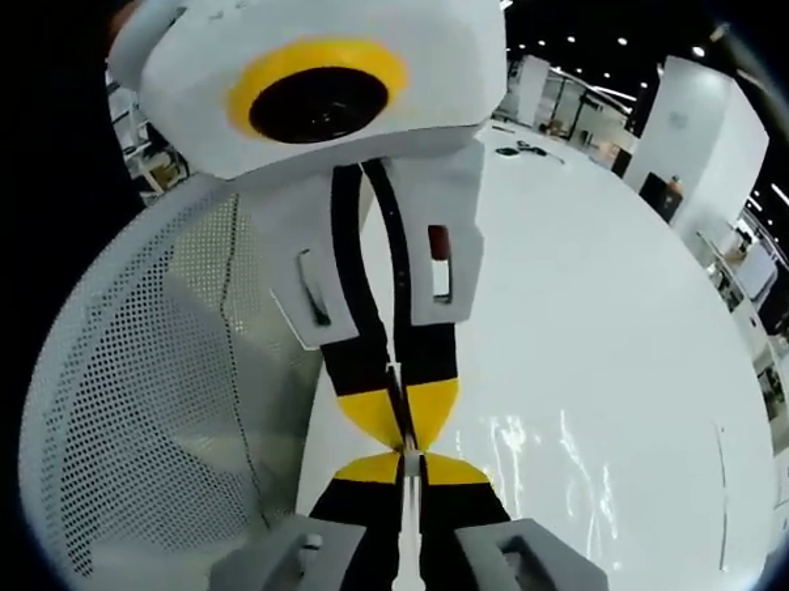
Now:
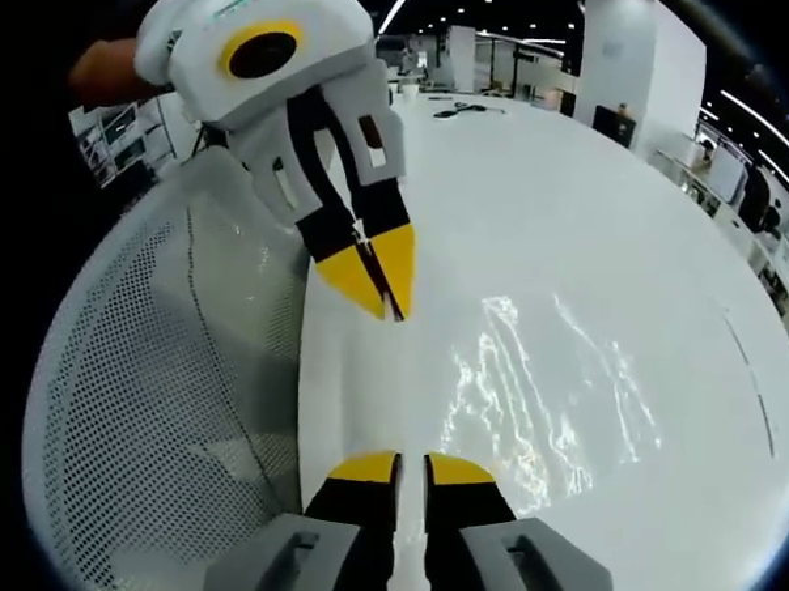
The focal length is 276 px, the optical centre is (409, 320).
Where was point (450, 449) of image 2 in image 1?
hidden
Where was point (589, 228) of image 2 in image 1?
[621, 333]
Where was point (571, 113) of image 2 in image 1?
[622, 172]
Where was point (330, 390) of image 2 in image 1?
[324, 473]
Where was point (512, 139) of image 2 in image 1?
[566, 199]
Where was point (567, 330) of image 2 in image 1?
[568, 455]
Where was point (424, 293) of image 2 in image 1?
hidden
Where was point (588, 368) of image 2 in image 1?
[574, 496]
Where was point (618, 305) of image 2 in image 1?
[623, 430]
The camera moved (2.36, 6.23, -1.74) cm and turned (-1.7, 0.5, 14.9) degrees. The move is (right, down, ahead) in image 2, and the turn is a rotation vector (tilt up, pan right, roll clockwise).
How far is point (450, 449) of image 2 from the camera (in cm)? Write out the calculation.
Match in image 1: hidden, so can't triangulate
Depth by eye: about 15.5 cm
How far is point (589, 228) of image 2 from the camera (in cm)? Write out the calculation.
Match in image 1: (621, 333)
Lens distortion: too large to triangulate
Depth by eye: about 30.0 cm
